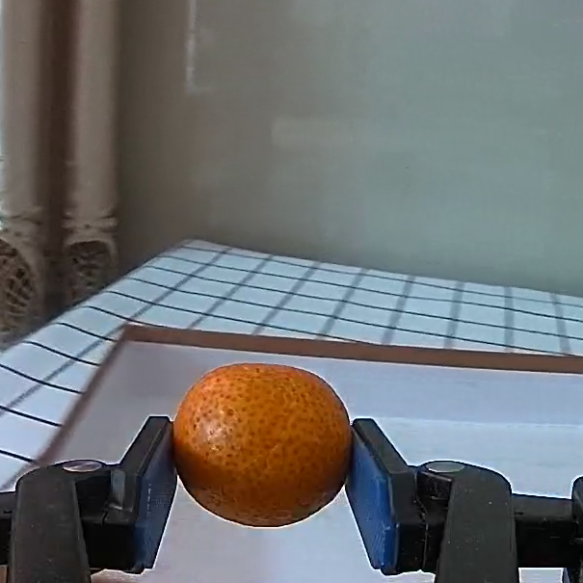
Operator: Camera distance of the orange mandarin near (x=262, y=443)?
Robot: 13.0 cm.
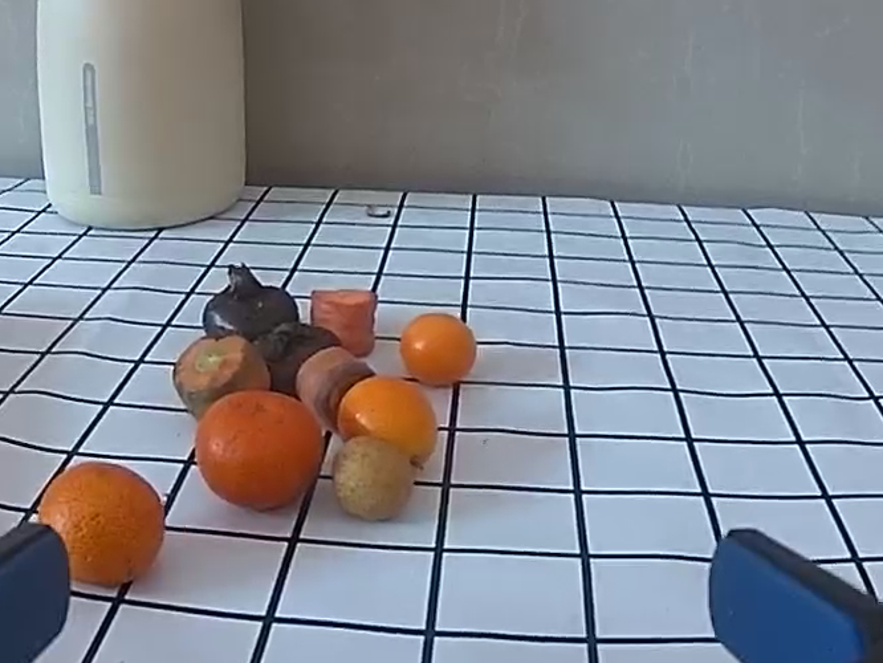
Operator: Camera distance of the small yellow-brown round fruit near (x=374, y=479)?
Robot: 32.5 cm.
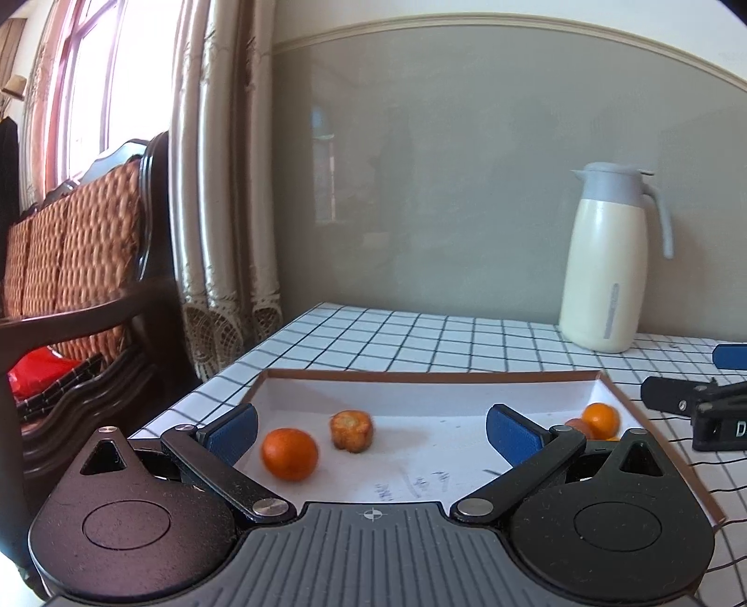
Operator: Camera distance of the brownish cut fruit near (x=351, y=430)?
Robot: 27.0 cm.
